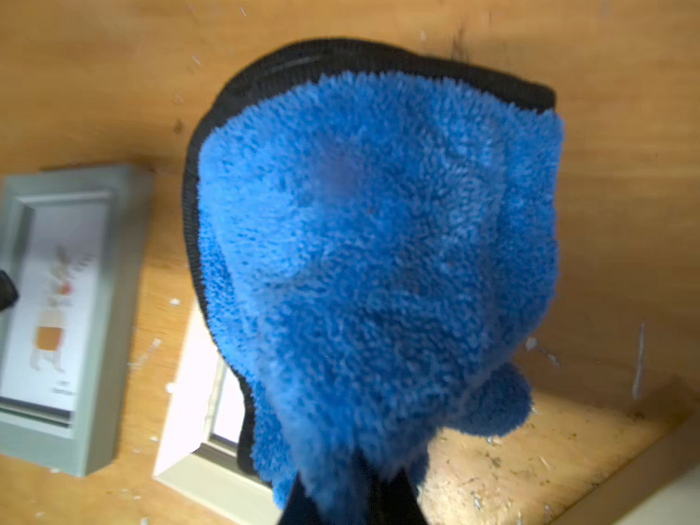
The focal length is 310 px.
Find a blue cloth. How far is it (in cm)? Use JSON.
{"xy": [377, 191], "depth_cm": 7.2}
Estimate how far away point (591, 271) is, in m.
0.14
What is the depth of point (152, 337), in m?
0.21
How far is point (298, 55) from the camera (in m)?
0.08
